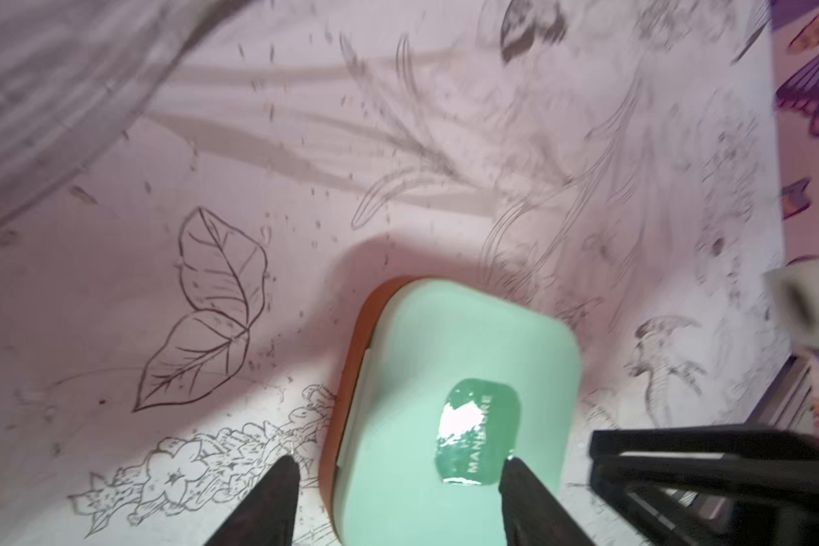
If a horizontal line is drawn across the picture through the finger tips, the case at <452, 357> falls above it.
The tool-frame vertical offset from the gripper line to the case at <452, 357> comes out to 0.2 inches up.
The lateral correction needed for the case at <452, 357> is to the right.
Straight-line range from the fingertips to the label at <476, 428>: 2.1 inches.
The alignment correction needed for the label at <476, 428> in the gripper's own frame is 1.2 inches right and 0.9 inches down.
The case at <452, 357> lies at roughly 5.2 inches from the camera.
